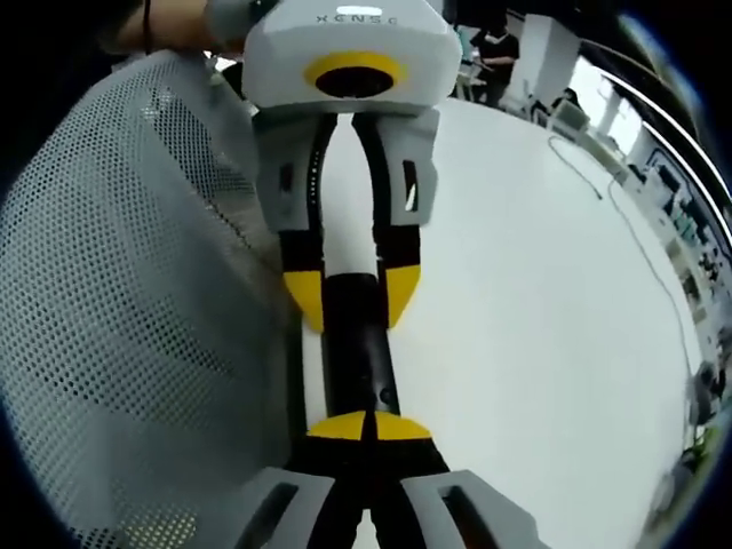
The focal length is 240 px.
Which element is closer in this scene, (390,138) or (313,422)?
(390,138)

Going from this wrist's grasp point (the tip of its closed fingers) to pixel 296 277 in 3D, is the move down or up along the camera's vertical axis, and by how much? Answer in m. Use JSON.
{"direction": "up", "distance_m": 0.065}

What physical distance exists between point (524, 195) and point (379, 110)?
289mm

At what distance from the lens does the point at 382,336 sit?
148 mm

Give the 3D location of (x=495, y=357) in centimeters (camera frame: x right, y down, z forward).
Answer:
(9.5, 4.6, 15.6)

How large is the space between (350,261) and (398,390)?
104mm

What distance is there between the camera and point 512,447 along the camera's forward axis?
121mm

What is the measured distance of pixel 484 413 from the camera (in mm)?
136

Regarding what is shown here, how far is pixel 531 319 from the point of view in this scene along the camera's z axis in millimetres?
172

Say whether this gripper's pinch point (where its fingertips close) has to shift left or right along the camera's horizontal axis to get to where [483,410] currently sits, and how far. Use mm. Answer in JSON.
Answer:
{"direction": "right", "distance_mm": 68}

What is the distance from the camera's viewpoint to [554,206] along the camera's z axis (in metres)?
0.27

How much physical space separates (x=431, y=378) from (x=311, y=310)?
0.289 ft

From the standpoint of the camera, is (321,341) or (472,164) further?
(472,164)

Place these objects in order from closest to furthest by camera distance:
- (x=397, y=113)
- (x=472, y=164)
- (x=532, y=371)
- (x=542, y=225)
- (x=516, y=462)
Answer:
(x=397, y=113) < (x=516, y=462) < (x=532, y=371) < (x=542, y=225) < (x=472, y=164)

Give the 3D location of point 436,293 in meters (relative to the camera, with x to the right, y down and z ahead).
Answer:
(0.054, -0.001, 0.180)

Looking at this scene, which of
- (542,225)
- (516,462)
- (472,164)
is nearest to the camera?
(516,462)

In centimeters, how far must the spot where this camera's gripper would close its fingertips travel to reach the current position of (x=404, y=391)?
2.1

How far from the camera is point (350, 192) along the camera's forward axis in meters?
0.23

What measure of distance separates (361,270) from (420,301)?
0.165 ft

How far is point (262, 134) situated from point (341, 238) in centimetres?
12.2

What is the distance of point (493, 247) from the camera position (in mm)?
208

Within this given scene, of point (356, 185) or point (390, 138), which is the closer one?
point (390, 138)

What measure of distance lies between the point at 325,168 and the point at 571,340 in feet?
1.05

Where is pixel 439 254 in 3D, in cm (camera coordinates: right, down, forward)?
(6.3, -3.5, 19.9)

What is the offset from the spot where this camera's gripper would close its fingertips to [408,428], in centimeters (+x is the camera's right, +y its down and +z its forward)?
(0.6, -0.2, -4.3)

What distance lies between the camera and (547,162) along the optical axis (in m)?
0.36

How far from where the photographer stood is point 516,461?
116 mm
